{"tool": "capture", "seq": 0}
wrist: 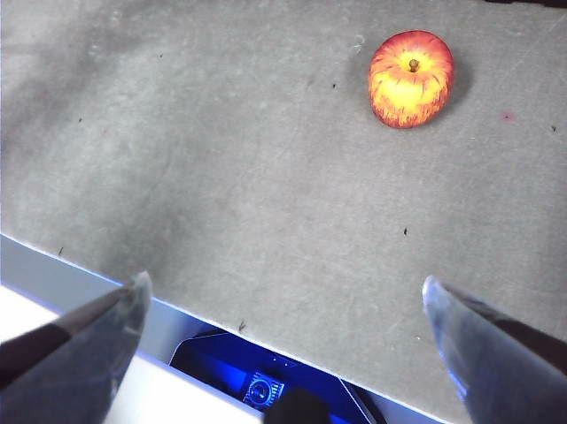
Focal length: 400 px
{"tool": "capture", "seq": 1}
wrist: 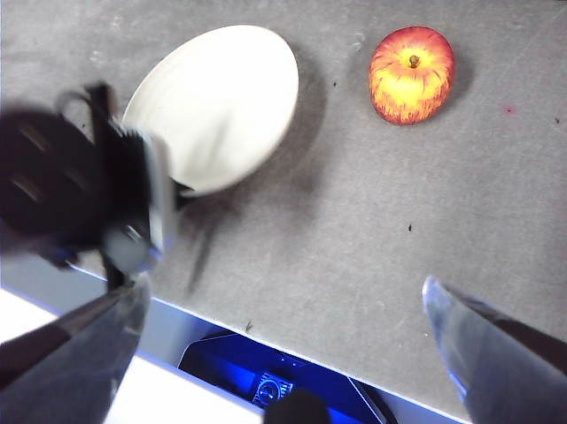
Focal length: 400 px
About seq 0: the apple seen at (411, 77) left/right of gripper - right
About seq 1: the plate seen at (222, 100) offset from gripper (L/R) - left 3 inches
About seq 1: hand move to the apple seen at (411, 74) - right 4 inches, up 2 inches, forward 8 inches
